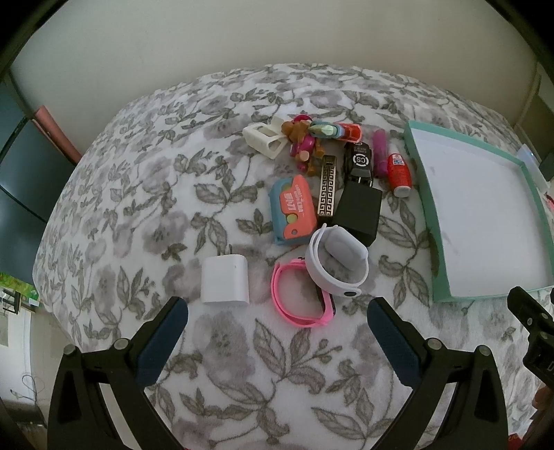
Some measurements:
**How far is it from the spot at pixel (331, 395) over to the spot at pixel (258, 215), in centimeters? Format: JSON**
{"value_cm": 19.4}

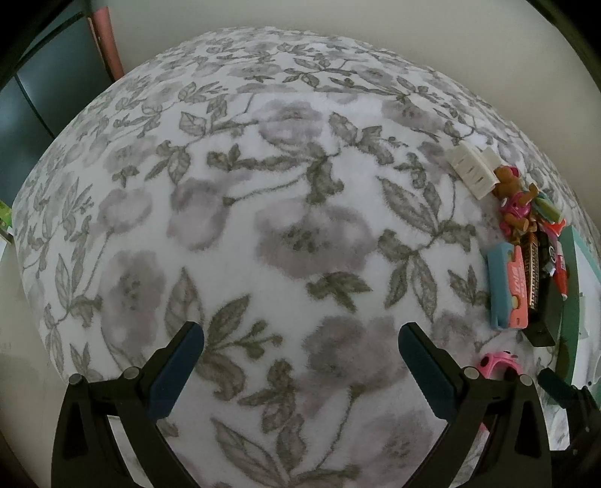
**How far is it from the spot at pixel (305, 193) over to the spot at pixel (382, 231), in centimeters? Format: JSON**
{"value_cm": 5.9}

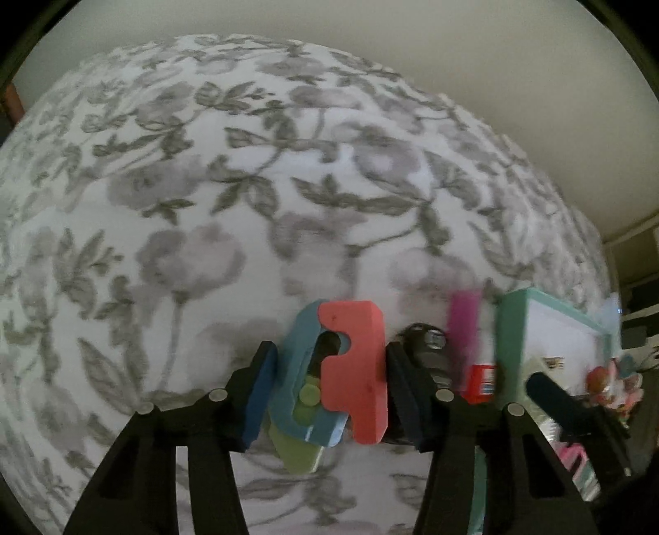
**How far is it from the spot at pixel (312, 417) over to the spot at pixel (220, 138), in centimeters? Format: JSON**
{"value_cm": 19.3}

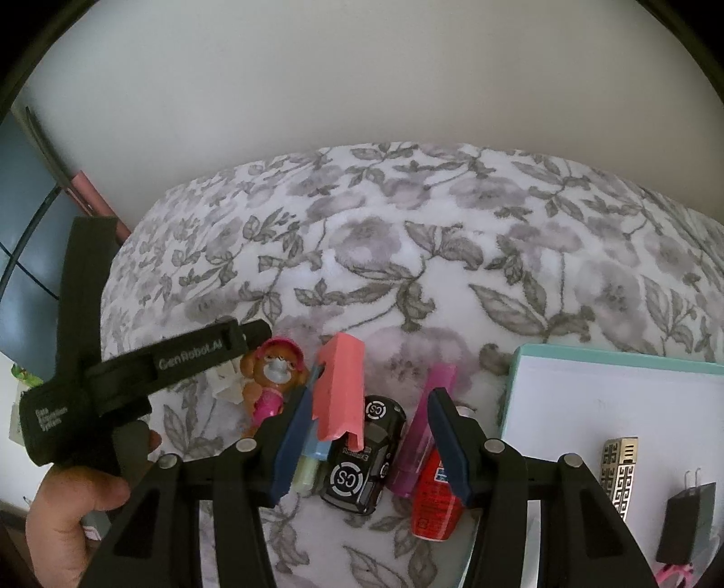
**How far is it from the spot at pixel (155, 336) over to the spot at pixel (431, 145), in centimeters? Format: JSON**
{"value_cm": 41.5}

